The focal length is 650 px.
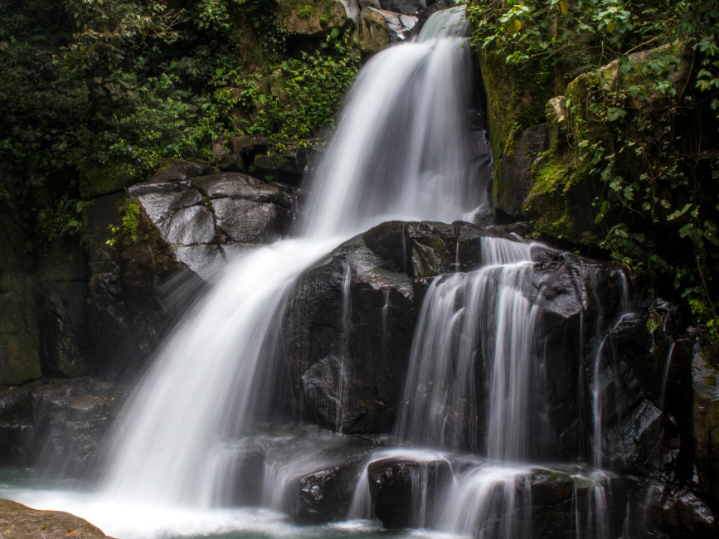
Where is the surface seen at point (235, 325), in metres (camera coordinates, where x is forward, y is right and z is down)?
(8.66, -1.69, 0.76)

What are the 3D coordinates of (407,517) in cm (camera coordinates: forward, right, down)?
(653, 47, 248)

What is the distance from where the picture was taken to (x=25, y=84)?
11.6 metres

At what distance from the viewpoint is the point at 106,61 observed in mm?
11825

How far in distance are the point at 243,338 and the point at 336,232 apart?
2.98 meters

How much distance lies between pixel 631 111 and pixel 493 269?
2245 mm

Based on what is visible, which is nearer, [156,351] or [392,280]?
[392,280]

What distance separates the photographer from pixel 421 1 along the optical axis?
1692 centimetres

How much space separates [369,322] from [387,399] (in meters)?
0.90

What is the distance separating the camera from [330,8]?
1355cm

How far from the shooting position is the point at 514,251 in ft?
25.5

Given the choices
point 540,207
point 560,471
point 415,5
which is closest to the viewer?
point 560,471

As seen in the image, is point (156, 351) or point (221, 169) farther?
point (221, 169)

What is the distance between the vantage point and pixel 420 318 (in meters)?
7.42

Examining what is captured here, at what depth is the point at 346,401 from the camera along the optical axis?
764 centimetres

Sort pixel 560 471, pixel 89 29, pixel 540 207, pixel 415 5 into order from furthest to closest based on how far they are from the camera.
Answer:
pixel 415 5 → pixel 89 29 → pixel 540 207 → pixel 560 471

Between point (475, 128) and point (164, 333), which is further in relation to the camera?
point (475, 128)

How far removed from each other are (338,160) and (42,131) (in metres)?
5.41

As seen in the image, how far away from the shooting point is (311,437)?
7.61m

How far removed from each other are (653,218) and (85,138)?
9087 mm

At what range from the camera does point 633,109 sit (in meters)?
7.23

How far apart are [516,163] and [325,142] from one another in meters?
4.34

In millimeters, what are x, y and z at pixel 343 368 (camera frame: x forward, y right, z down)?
(7733, -200, 1187)
